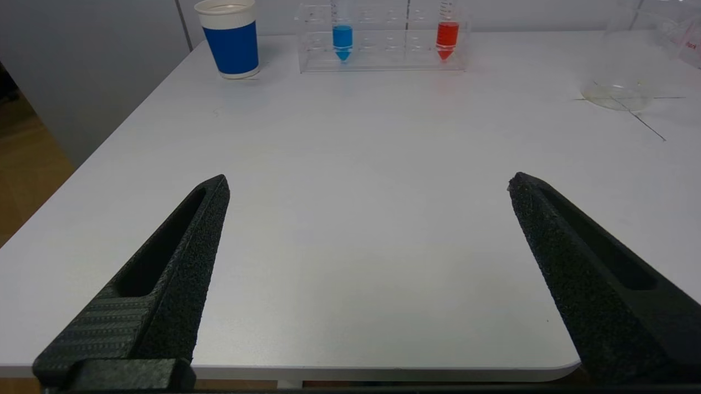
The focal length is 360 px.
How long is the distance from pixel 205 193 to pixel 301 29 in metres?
0.47

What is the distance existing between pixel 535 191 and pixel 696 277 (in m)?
0.23

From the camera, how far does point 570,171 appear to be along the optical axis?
33.4 cm

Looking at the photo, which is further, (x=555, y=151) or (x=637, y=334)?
(x=555, y=151)

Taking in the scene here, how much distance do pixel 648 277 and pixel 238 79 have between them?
516 mm

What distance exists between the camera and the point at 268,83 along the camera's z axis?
0.49 meters

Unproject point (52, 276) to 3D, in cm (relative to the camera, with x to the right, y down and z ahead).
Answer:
(-21.9, 5.8, 25.8)

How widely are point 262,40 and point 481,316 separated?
23.22 inches

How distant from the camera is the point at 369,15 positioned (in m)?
0.64

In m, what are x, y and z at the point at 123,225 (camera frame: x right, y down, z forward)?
(-0.190, 0.024, 0.294)

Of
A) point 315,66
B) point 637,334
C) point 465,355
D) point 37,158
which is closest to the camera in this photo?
point 637,334

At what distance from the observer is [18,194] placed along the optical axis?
4.991 feet

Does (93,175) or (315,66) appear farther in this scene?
(315,66)

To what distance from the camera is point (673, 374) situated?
0.202 feet

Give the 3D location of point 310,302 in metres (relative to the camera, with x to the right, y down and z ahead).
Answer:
(-0.027, 0.070, 0.236)

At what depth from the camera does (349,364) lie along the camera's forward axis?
0.21 metres

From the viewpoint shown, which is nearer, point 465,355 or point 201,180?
point 465,355

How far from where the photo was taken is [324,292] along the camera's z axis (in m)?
0.24

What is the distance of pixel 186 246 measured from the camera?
0.09m

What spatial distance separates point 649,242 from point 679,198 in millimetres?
74

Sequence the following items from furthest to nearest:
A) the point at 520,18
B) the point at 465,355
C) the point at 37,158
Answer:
the point at 37,158, the point at 520,18, the point at 465,355

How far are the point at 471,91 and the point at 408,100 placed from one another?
8.8cm

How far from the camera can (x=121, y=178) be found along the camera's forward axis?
0.34 metres
